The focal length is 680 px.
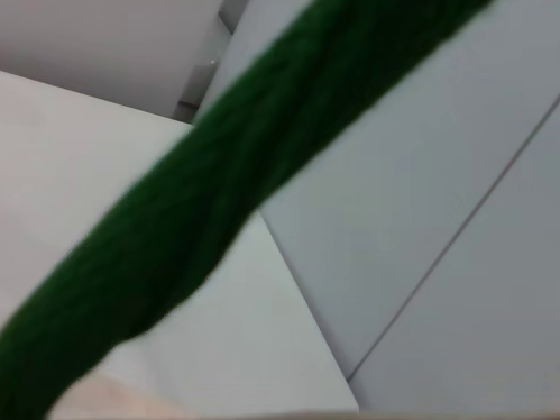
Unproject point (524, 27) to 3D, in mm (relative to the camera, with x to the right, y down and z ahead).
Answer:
(144, -108, 405)

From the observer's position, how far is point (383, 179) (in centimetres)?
49.5

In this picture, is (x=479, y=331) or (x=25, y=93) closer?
(x=479, y=331)

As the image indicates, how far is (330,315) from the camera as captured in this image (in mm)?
524

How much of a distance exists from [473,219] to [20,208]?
0.298m

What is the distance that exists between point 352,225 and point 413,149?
7.8 cm

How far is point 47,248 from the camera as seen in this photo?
0.446m

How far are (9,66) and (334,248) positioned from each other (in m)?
0.357

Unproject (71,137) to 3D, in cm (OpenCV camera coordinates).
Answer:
(-17.4, -6.0, 56.9)

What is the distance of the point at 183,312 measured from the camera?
462 mm

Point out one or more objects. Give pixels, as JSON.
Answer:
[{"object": "green strap", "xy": [239, 175]}]

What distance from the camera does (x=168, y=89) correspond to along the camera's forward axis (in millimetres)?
737

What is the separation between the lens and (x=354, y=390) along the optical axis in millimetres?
484

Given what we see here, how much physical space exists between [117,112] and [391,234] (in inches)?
11.99

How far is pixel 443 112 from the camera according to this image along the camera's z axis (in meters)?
0.452

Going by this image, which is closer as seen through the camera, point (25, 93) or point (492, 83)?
point (492, 83)

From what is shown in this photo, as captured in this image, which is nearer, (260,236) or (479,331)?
(479,331)

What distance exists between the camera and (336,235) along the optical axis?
1.744 feet
